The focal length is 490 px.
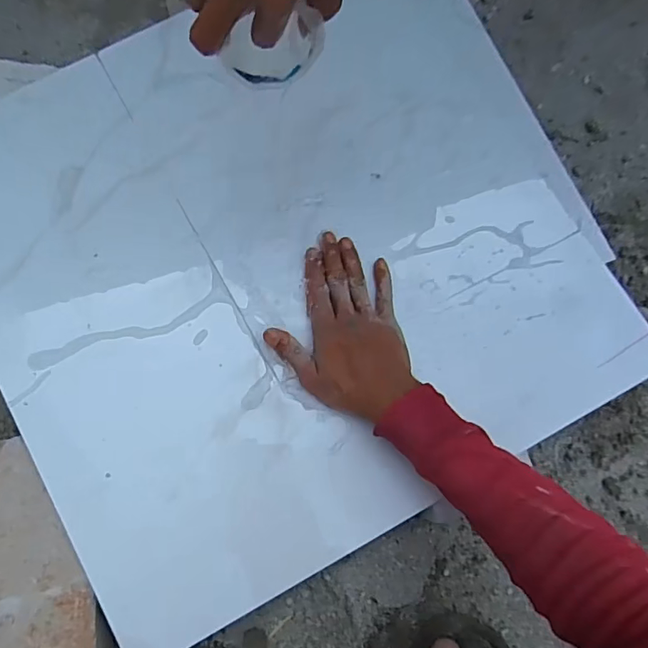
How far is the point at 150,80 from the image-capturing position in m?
0.543

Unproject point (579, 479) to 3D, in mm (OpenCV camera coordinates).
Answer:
(276, 180, 585)

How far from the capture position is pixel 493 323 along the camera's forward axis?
1.726 feet

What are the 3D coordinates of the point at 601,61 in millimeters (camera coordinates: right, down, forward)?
(347, -334, 749)

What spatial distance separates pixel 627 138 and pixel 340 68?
39.6 cm

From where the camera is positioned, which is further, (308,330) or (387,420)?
(308,330)

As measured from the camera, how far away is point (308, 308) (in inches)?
19.34

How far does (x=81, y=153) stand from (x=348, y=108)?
296 millimetres

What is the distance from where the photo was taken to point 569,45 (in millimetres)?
748

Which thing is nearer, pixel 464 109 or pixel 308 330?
pixel 308 330

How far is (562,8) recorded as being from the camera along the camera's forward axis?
0.771m

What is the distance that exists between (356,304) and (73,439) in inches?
11.99

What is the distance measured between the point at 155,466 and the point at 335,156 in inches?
14.82

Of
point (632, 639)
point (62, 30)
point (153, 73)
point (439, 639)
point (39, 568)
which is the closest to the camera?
point (632, 639)

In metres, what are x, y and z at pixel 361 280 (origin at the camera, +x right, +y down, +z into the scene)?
(0.030, -0.038, 0.503)

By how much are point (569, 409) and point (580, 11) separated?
0.576 m

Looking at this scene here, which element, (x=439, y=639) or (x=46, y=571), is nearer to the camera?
(x=46, y=571)

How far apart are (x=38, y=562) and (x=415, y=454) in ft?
1.183

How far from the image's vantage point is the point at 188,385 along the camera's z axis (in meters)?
0.459

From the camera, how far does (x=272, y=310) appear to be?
0.495m

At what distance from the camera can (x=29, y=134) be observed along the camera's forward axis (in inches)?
19.82

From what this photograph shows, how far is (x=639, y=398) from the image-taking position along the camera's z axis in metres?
0.619

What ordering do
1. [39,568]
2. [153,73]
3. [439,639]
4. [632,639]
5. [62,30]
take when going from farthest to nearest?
[62,30]
[153,73]
[439,639]
[39,568]
[632,639]
